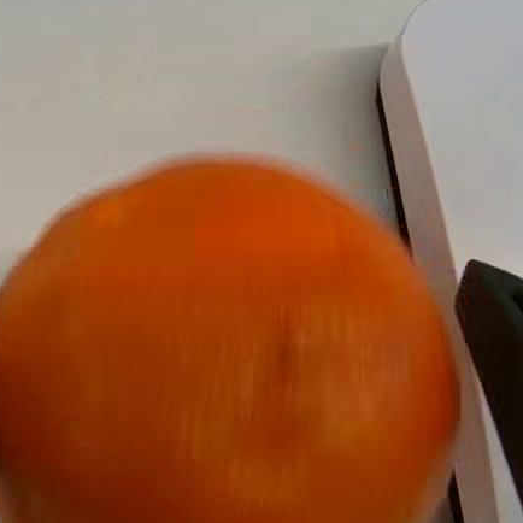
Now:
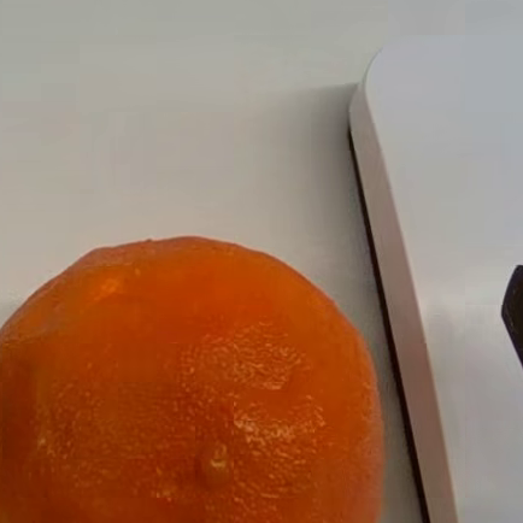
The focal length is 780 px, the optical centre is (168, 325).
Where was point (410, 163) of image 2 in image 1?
[451, 129]
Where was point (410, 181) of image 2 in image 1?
[451, 149]
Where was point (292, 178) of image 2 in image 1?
[314, 147]
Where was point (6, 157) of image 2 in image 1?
out of view
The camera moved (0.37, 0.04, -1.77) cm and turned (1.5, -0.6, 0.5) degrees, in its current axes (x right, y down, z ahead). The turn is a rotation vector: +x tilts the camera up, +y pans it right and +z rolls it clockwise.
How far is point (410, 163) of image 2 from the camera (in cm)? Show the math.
In image 1: (451, 129)
Lens distortion: small
Corrected for the turn = (451, 129) rotated by (-1.5, 0.6, -0.5) degrees = (457, 147)
Disparity in x = 457 − 410 = 47 px
Pixels from centre = 457 − 168 = 289 px
Depth = (focal length × move right − pixels from centre × move ahead) ÷ disparity = (780 × 0.37 − 289 × (-1.77)) ÷ 47 = (288.6 − (-511.53)) ÷ 47 = 800.13 ÷ 47 = 17.0 cm
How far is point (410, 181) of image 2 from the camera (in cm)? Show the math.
In image 1: (451, 149)
Lens distortion: small
Corrected for the turn = (451, 149) rotated by (-1.5, 0.6, -0.5) degrees = (457, 167)
Disparity in x = 457 − 410 = 47 px
Pixels from centre = 457 − 168 = 289 px
Depth = (focal length × move right − pixels from centre × move ahead) ÷ disparity = (780 × 0.37 − 289 × (-1.77)) ÷ 47 = (288.6 − (-511.53)) ÷ 47 = 800.13 ÷ 47 = 17.0 cm
